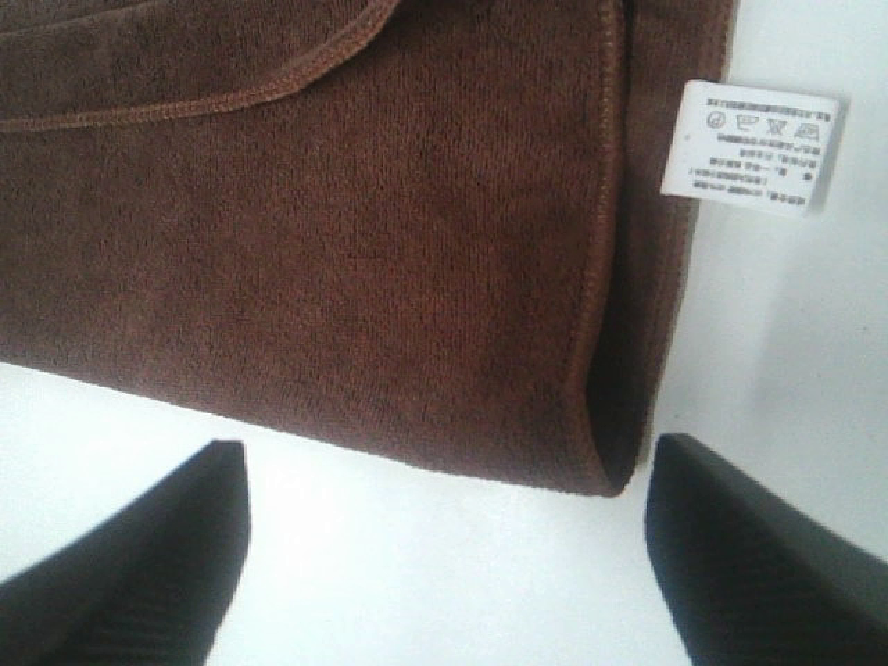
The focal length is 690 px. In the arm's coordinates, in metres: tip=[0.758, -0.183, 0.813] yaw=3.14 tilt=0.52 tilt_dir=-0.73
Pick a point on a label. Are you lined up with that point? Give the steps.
Label: pixel (747, 144)
Spot straight below the gripper: (486, 460)
Error right in the picture ≈ 0.047 m
Error up in the picture ≈ 0.058 m
Picture right, in the arm's axes = (cos(yaw), sin(yaw)) = (cos(3.14), sin(3.14)) = (-1.000, 0.002)
Picture up, in the arm's axes = (-sin(yaw), cos(yaw)) = (-0.002, -1.000)
Move = error right × picture right + error up × picture up = 0.047 × (-1.000, 0.002) + 0.058 × (-0.002, -1.000) = (-0.047, -0.058) m
Goal = tip + move = (0.758, -0.183) + (-0.047, -0.058) = (0.711, -0.241) m
Distance to move = √((-0.047)² + (-0.058)²) = 0.075 m
Lined up (within 0.02 m)? 0.075 ≥ 0.02, so no
